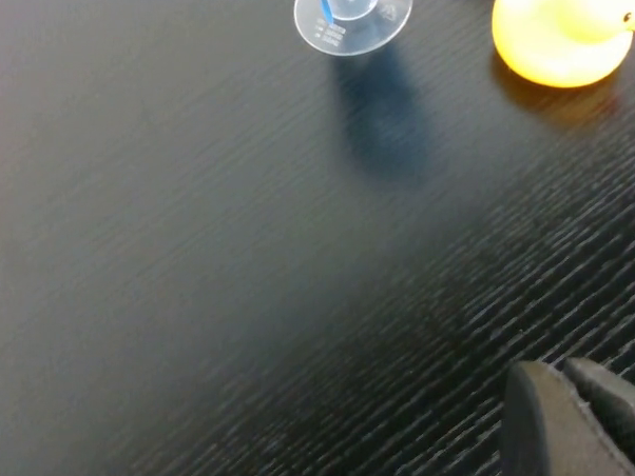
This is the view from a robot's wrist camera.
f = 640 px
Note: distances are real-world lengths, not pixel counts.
Operator: Length of the straight line joining point x=268, y=432 and point x=468, y=299?
Robot: About 8.6 centimeters.
Operator: Length of the straight line joining point x=629, y=356 and point x=358, y=200?
Robot: About 11.1 centimeters.
Operator: Length of the straight line joining point x=206, y=231 and point x=63, y=215?
Robot: About 6.9 centimeters.
Operator: depth from camera for point x=629, y=356
Robot: About 21.5 centimeters.
Operator: What's the depth to point x=268, y=432?
Robot: About 22.9 centimeters.
Operator: Identify whichever of point x=63, y=215 and point x=468, y=299 lies farther from the camera.
Robot: Point x=63, y=215.
